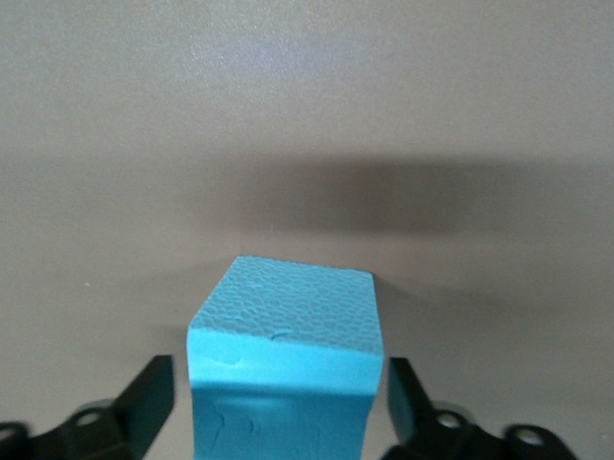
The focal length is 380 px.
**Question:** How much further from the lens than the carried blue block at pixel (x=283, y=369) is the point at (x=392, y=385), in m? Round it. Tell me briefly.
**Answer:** Close to 0.02 m.

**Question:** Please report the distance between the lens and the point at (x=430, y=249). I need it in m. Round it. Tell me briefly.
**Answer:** Somewhere near 0.17 m.

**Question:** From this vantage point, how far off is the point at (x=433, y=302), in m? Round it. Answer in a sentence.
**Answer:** The camera is 0.18 m from the point at (x=433, y=302).

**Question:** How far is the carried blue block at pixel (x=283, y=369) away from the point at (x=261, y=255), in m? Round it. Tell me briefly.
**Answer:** 0.07 m or so.

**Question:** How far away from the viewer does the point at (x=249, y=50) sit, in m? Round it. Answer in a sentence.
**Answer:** The camera is 0.15 m from the point at (x=249, y=50).

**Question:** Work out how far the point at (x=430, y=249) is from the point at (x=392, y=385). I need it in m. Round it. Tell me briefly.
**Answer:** Approximately 0.06 m.

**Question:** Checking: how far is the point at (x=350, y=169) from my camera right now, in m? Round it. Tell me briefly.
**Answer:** Estimated at 0.16 m.

